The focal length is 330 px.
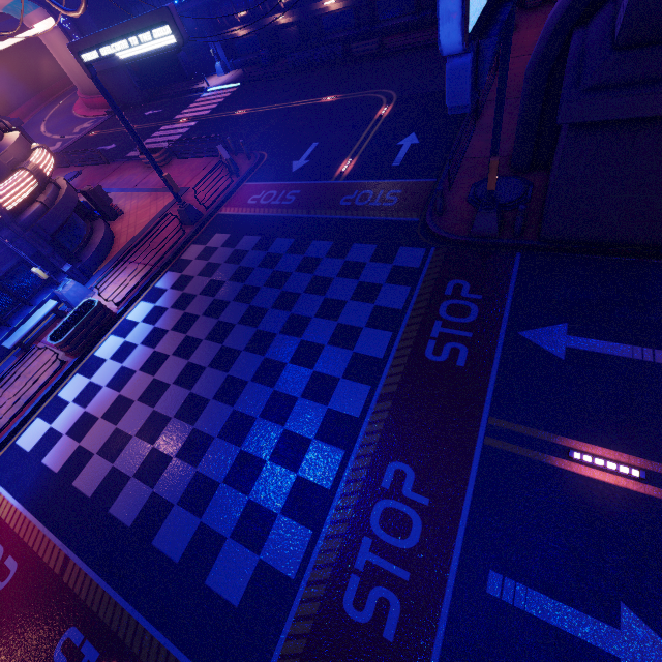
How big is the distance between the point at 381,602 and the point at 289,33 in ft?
132

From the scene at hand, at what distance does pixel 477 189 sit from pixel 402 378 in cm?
797

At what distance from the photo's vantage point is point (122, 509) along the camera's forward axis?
28.7 ft

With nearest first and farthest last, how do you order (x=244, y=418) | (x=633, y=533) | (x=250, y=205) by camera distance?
1. (x=633, y=533)
2. (x=244, y=418)
3. (x=250, y=205)

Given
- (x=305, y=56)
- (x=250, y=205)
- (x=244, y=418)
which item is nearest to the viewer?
(x=244, y=418)

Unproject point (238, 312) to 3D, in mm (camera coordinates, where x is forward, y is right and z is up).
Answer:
(12086, -3380, 661)

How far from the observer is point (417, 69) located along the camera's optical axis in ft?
69.7

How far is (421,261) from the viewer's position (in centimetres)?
1113

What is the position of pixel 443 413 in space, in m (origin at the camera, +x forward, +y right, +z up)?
(7.96, 2.70, -1.98)

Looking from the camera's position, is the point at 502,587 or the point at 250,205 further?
the point at 250,205

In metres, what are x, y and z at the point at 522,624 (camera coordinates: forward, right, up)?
(5.54, 3.21, -4.91)

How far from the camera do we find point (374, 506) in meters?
7.18

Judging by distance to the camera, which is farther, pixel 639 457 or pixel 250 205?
pixel 250 205

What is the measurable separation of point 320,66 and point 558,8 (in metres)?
23.4

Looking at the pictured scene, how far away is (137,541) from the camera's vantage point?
812cm

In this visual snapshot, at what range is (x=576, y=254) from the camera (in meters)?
9.59

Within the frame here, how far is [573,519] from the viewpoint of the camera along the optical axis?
6.15 metres

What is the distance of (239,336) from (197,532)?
18.9ft

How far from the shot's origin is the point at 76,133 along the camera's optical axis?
37.6m

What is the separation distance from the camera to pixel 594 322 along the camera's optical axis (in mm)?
8273

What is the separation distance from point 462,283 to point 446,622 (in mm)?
8074

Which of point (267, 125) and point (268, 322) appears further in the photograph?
point (267, 125)

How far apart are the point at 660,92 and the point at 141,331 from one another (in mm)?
15942
